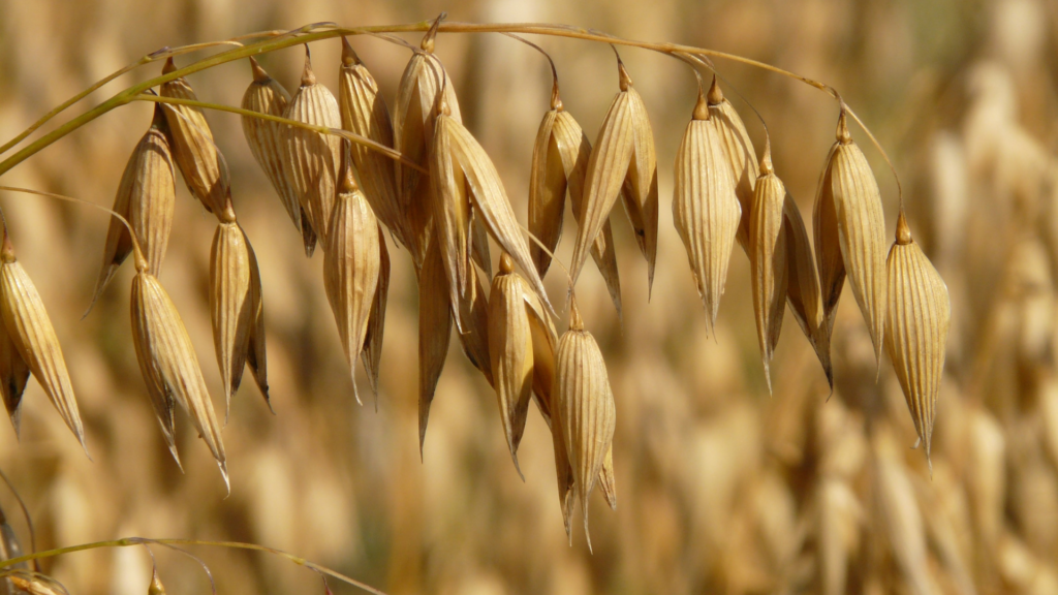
line length the spot at pixel x=713, y=185 to the oat husk located at x=584, y=407 (centimeters): 2.6
the oat husk located at x=584, y=407 observed depth (centimeters): 9.4
depth at the spot at pixel x=522, y=304 (centimeters): 9.6
Euclidean the spot at pixel x=634, y=130–the spot at pixel x=508, y=332 (centimeters): 2.5
viewer distance to the spot at pixel x=508, y=332 (centimeters): 9.5
